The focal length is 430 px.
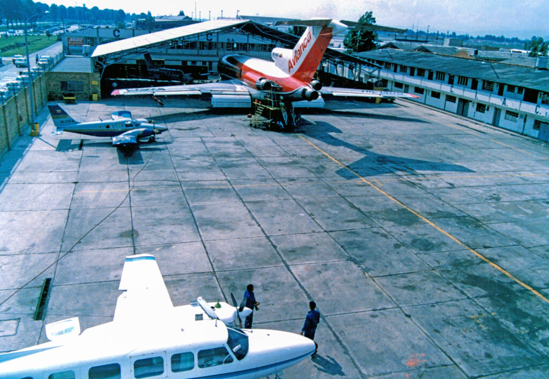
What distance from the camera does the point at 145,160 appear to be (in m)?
31.0

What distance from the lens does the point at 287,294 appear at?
16500mm

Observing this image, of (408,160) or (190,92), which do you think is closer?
(408,160)

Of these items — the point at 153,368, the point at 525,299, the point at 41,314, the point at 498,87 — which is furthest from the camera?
the point at 498,87

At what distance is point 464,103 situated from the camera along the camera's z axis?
55.9 meters

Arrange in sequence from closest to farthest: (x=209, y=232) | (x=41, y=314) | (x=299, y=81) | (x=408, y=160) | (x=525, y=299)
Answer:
(x=41, y=314)
(x=525, y=299)
(x=209, y=232)
(x=408, y=160)
(x=299, y=81)

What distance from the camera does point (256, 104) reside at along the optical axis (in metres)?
44.5

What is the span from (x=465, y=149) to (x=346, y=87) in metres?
29.6

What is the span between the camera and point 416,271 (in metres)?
18.7

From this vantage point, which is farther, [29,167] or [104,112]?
[104,112]

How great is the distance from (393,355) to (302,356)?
12.6 feet

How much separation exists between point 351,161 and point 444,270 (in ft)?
51.5

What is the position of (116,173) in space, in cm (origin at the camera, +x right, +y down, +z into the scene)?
(-1027, -101, 2803)

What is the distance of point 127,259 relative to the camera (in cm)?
1451

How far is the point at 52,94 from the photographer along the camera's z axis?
159 ft

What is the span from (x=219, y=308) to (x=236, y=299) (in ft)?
12.9

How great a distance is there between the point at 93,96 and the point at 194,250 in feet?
121

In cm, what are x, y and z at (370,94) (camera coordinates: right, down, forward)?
(1110, -1107, 4997)

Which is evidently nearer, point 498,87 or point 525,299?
point 525,299

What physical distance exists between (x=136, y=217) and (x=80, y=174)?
792cm

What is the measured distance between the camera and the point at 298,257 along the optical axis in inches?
760

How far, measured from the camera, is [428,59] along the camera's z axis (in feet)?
215

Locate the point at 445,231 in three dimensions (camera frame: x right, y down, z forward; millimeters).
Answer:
(8983, 2221, 22594)
